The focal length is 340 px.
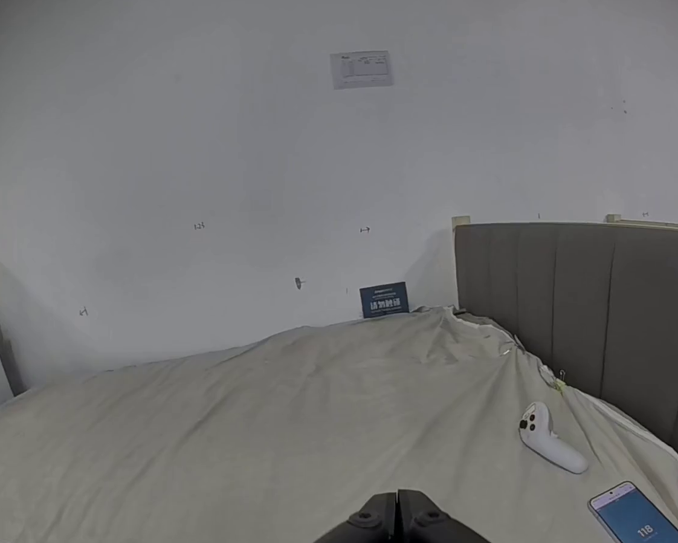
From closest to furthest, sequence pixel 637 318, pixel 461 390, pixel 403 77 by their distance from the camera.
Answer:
pixel 637 318, pixel 461 390, pixel 403 77

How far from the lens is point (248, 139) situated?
4.054ft

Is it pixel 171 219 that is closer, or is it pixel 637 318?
pixel 637 318

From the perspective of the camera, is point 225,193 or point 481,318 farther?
point 225,193

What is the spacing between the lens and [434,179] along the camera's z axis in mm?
1268

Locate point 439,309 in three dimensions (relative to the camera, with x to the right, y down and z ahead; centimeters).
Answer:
(34.9, 12.8, 116.4)

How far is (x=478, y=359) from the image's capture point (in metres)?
0.680

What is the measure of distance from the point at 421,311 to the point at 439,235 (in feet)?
1.000

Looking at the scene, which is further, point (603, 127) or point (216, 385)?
point (603, 127)

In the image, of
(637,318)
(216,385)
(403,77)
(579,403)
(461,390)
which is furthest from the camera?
(403,77)

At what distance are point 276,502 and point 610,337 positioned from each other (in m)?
0.558

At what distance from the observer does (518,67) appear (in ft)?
3.989

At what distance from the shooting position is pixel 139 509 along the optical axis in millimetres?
401

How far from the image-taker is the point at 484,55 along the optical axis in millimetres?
1212

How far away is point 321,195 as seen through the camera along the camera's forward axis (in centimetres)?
126.7

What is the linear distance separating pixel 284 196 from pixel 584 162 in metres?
1.303

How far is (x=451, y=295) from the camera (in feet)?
4.311

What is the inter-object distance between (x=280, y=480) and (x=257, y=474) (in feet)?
0.151

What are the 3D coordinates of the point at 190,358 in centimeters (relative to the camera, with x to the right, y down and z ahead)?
(-55.7, 29.0, 117.7)

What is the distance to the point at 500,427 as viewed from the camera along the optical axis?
17.47 inches

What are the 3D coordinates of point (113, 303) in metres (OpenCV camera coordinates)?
(-0.960, 0.080, 1.277)

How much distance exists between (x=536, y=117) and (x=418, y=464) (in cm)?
145.6

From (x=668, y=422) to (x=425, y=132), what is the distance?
122.3 cm
